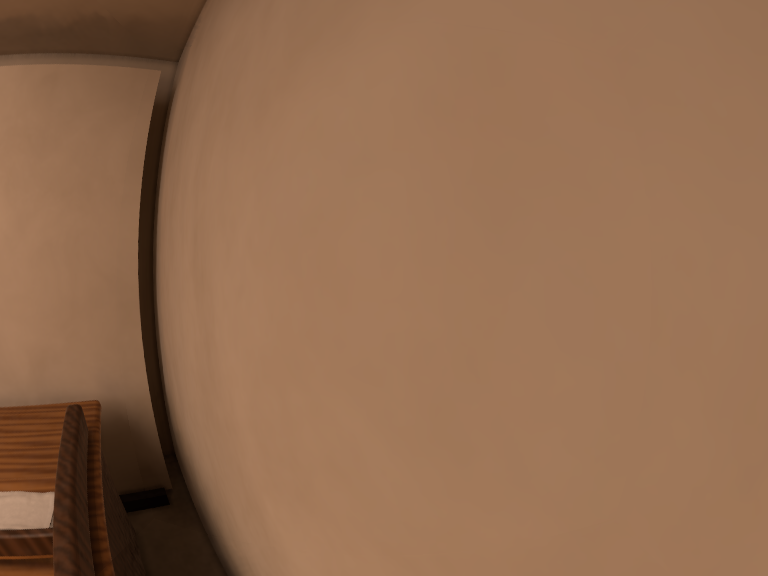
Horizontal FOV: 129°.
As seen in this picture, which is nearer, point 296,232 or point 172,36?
point 296,232

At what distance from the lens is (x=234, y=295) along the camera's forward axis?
36.6 centimetres

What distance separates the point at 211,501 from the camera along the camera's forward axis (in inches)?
31.65

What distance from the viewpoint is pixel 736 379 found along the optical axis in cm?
5.9

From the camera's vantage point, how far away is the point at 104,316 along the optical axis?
121.9cm

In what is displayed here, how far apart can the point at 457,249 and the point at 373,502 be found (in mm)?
167

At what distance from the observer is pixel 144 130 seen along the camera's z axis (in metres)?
1.18

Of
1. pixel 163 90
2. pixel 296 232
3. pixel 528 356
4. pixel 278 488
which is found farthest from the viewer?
pixel 163 90

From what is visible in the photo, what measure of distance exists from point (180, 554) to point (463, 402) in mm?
1976

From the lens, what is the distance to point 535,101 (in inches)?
4.15

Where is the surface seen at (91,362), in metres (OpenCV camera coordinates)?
(-1.411, 0.359, 1.189)

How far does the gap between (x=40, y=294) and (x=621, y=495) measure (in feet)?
6.11

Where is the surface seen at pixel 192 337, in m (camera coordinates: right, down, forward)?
(-0.395, 0.102, 0.622)

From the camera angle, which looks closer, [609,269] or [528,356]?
[609,269]

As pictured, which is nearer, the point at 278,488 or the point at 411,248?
the point at 411,248

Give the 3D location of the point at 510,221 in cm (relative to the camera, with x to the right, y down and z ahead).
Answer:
(4.7, -2.5, 11.9)

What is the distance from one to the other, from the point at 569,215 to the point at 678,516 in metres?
0.12

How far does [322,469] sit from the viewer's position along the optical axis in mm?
236

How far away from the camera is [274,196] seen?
0.27 metres

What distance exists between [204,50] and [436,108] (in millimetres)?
937

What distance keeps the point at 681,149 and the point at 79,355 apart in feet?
6.28

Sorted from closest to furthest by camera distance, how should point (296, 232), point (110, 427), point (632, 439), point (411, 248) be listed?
point (632, 439)
point (411, 248)
point (296, 232)
point (110, 427)

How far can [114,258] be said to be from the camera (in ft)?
3.99
